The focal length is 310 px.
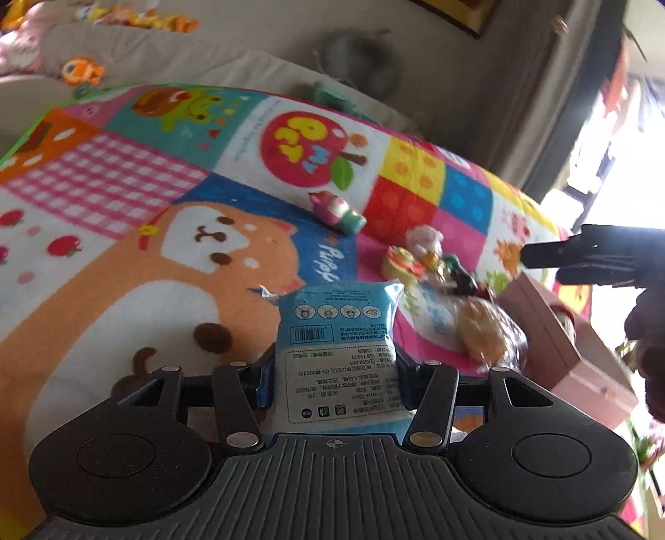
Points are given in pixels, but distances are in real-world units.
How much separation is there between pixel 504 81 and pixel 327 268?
3.426ft

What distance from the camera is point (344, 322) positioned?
12.0cm

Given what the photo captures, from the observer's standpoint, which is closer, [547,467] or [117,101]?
[547,467]

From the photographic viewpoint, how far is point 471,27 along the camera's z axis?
0.884 m

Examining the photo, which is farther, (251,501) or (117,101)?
(117,101)

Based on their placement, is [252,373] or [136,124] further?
[136,124]

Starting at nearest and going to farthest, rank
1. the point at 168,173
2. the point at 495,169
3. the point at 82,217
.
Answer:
1. the point at 82,217
2. the point at 168,173
3. the point at 495,169

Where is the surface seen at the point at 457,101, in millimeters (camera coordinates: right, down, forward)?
(502, -706, 1056)

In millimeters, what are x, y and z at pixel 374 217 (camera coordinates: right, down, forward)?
(52, -73, 400)

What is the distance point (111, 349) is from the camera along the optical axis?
0.120 m

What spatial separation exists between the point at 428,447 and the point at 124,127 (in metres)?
0.470

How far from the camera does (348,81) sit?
96.1cm

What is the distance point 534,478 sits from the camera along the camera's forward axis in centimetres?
4.3

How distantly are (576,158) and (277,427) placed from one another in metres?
2.802

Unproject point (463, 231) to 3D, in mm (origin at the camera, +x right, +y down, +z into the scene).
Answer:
(192, -64, 431)

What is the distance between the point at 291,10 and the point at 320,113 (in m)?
0.932

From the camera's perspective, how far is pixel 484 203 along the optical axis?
44.7cm

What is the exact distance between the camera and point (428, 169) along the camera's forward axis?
43.0 centimetres

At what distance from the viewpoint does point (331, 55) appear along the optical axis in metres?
0.909

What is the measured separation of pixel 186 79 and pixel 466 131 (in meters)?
1.053

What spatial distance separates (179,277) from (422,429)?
6.87 inches

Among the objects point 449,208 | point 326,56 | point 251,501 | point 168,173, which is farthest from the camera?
point 326,56

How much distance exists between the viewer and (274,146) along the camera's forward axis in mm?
375
